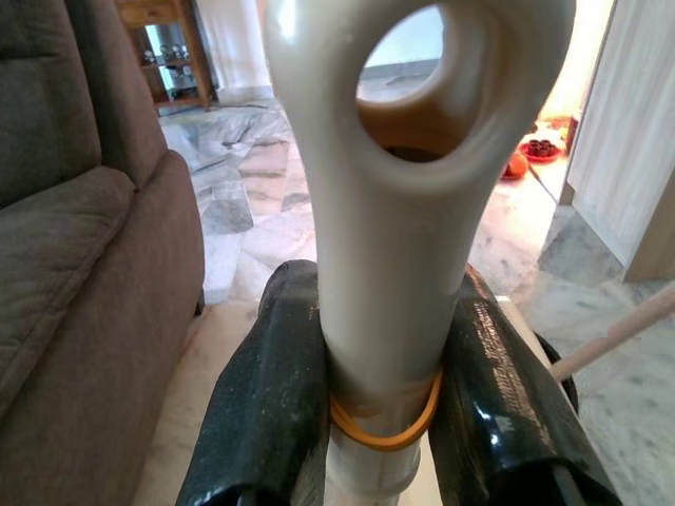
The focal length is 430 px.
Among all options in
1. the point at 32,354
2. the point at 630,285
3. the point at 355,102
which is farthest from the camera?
the point at 630,285

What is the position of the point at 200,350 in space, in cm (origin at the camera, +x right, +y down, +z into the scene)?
(-34.6, 24.7, 106.2)

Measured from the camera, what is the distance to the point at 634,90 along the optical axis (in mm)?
1013

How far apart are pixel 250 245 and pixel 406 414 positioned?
1.351 m

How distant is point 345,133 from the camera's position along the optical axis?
6.1cm

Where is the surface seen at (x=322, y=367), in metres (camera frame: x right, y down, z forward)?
(-0.003, 0.017, 0.062)

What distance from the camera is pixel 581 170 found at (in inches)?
50.24

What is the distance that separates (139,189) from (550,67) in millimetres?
888

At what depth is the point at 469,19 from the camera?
0.060 meters

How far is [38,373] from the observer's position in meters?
0.486

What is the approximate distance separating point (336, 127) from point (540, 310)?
1127 millimetres

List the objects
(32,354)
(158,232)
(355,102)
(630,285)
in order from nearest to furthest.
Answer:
(355,102) < (32,354) < (158,232) < (630,285)

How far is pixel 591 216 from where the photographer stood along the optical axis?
4.136ft

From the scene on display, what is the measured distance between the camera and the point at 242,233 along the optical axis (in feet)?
4.742

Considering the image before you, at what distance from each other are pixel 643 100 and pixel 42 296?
4.004 ft

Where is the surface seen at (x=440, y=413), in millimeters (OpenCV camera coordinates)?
(15, 25, 65)

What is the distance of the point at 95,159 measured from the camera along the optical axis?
78.0cm

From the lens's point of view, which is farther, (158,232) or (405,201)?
(158,232)

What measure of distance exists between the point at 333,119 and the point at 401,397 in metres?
0.043

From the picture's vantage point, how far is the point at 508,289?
1.126m

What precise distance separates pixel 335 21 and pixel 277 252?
1.305 m

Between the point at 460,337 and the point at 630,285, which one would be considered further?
the point at 630,285

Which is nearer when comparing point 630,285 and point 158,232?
point 158,232
